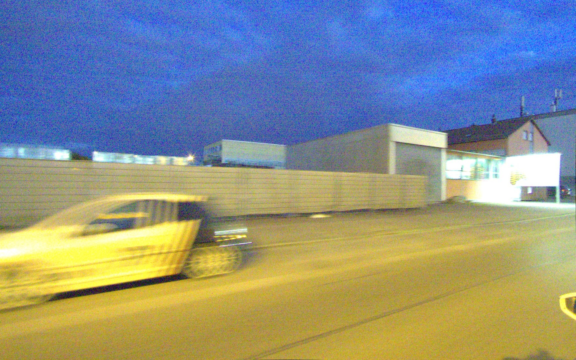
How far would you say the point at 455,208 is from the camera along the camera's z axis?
63.9ft

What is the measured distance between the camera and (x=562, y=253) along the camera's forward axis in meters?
6.74

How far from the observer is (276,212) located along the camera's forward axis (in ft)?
42.3

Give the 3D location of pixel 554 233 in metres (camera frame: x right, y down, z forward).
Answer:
(8.81, 1.66, 9.85)

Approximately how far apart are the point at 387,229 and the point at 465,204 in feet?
50.6

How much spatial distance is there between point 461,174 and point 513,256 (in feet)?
72.7

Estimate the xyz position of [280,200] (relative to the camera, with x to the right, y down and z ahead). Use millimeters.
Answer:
(-412, 774, 13021)

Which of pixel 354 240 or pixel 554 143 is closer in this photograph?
pixel 354 240

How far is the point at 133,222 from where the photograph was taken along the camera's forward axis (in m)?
4.56

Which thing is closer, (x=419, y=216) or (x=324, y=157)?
(x=419, y=216)

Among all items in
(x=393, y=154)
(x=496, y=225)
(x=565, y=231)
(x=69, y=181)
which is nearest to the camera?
(x=69, y=181)

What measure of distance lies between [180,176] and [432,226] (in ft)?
32.2

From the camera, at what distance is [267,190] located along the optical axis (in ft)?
41.6

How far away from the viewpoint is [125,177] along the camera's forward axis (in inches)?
389

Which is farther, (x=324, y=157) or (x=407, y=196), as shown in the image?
(x=324, y=157)

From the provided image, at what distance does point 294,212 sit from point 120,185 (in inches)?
273

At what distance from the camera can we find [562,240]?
27.9 feet

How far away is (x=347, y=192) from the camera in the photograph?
15021 mm

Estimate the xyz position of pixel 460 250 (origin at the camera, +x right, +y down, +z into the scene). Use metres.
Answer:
(4.14, 1.60, 7.19)

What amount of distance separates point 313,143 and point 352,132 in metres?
5.76

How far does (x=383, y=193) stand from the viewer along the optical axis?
648 inches

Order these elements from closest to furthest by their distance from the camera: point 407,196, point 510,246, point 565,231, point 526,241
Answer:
point 510,246, point 526,241, point 565,231, point 407,196

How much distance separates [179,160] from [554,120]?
206 feet
